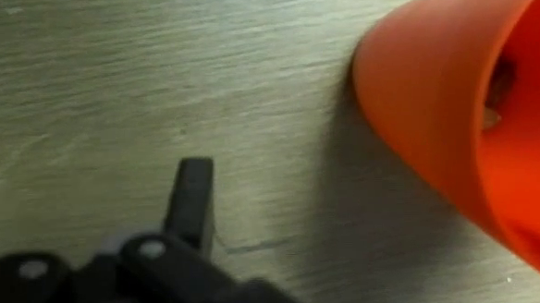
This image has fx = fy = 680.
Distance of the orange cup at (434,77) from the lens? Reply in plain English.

Measured from the camera, the orange cup at (434,77) is 17.3 centimeters away.

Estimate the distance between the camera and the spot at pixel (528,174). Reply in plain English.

The depth of the spot at pixel (528,174) is 22.8 centimeters.

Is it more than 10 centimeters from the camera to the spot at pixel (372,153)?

yes

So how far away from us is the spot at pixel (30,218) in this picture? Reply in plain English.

The distance from the camera to the spot at pixel (30,218) comes out to 26.0 centimeters.

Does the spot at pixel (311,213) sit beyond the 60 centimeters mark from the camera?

no

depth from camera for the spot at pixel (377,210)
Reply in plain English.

The picture puts the spot at pixel (377,210) at a depth of 28.6 centimeters.

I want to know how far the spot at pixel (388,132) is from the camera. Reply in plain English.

The distance from the camera to the spot at pixel (388,132) comes out to 23.2 centimeters.

